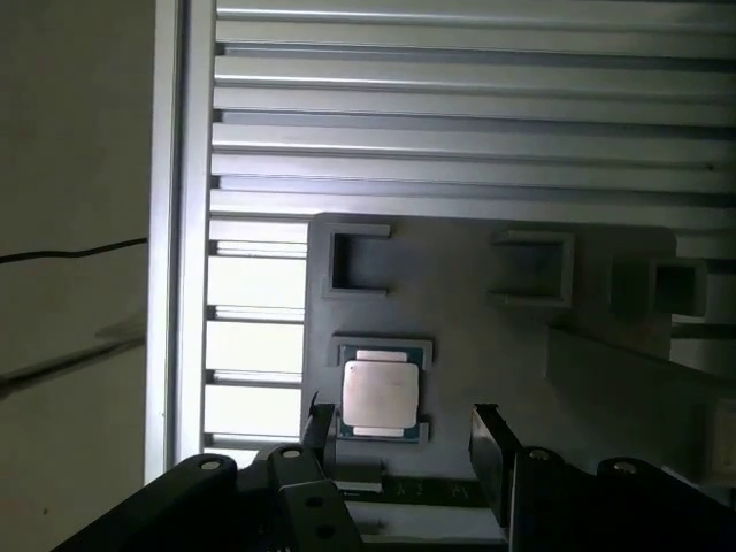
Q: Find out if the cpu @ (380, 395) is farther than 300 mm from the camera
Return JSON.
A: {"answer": false}
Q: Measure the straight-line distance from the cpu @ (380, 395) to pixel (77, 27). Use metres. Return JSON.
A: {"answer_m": 1.299}
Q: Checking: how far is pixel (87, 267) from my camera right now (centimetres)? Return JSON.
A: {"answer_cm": 111.5}
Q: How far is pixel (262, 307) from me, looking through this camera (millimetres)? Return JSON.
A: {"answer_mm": 277}
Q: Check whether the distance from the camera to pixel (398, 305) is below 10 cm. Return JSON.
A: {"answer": false}
